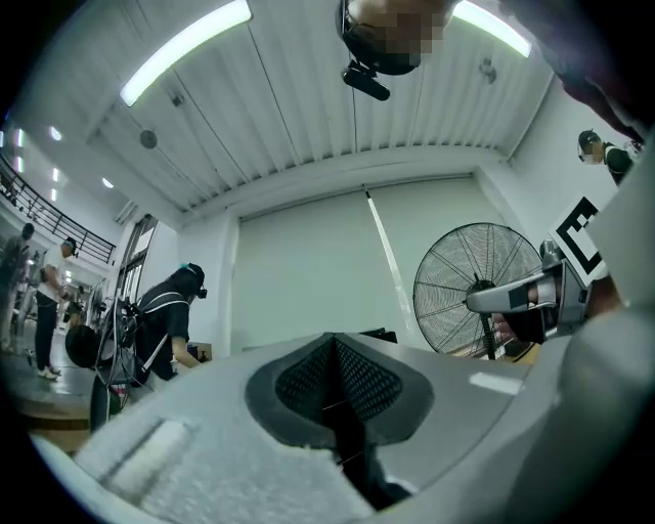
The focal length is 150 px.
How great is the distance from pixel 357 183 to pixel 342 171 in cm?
28.4

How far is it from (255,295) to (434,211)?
2372mm

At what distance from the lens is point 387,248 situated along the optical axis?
1.60 m

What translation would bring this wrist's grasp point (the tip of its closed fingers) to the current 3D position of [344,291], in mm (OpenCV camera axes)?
(130, 263, 1389)

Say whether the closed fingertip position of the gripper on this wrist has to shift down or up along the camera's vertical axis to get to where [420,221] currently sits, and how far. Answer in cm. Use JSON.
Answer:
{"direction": "up", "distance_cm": 50.1}

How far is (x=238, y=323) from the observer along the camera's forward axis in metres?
1.50

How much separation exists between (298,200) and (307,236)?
0.62 m

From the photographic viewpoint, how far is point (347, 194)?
194.1 centimetres

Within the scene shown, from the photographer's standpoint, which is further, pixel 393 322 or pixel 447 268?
pixel 393 322

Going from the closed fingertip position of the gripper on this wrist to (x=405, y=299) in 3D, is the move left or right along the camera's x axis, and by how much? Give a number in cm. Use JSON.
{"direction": "right", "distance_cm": 72.0}

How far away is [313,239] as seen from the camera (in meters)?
1.76

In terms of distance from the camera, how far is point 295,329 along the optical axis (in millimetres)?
1425

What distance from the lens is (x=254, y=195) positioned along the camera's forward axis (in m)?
1.84

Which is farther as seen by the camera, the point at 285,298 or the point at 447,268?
the point at 285,298

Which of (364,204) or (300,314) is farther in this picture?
(364,204)

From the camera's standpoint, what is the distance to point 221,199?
1.90m

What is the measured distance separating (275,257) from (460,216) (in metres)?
2.37

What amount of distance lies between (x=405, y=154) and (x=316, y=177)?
125.2 cm

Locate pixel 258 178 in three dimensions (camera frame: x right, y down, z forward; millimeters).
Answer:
(-995, -1118, 1886)

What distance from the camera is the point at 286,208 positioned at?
200.5cm

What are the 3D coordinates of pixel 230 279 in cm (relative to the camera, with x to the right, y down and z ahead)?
(-121.2, 25.3, 168.5)

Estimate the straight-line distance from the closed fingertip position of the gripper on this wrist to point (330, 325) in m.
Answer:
1.41

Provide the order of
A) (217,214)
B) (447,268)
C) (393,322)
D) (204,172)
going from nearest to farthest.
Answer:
(447,268) → (393,322) → (204,172) → (217,214)

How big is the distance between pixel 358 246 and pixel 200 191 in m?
2.39

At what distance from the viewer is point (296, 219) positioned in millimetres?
1906

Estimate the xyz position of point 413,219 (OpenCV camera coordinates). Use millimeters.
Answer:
(995, -473, 1681)

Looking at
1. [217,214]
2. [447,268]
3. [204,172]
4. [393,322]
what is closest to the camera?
[447,268]
